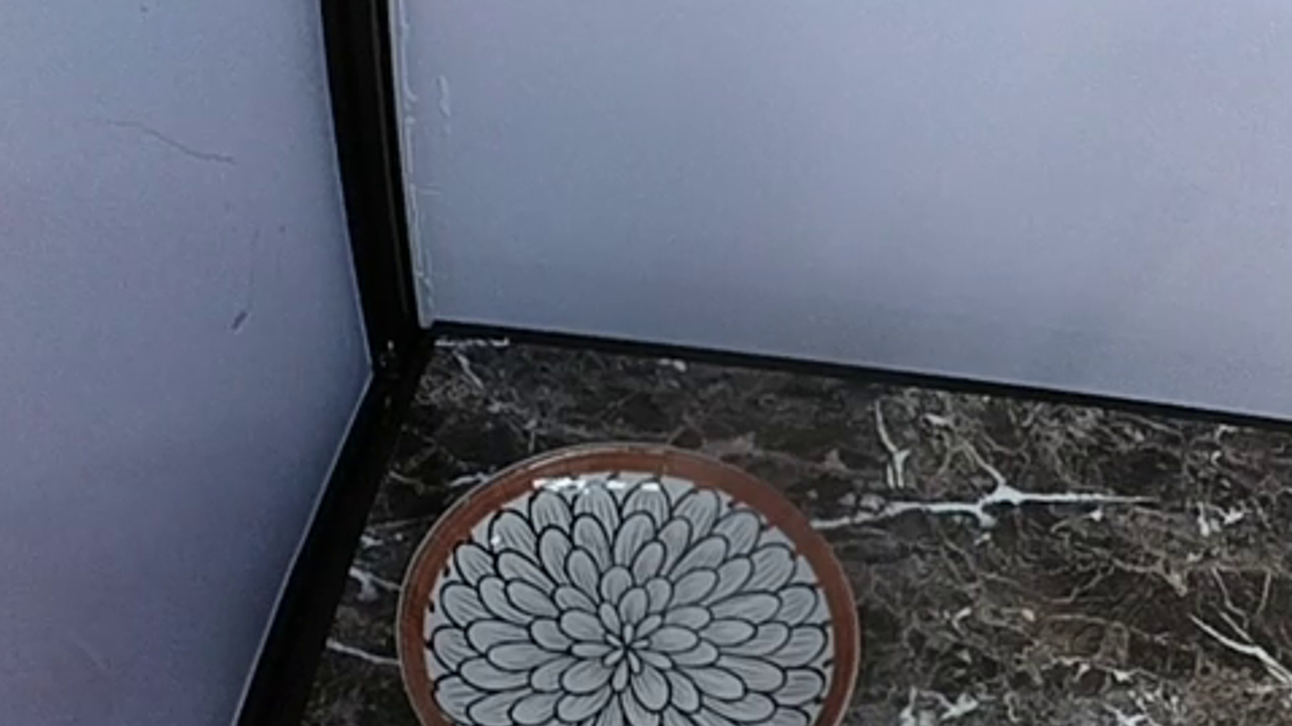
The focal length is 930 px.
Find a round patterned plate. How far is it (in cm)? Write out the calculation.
Position in the image: (629, 627)
Endpoints: (400, 642), (856, 642)
Apparent size = 856 - 400 = 456 px
Real size: about 20.1 cm
Distance from the camera = focal length * real size / apparent size = 930 * 20.1 / 456 = 41.0 cm
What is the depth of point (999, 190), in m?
0.522
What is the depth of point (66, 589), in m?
0.261
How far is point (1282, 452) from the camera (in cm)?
58.7
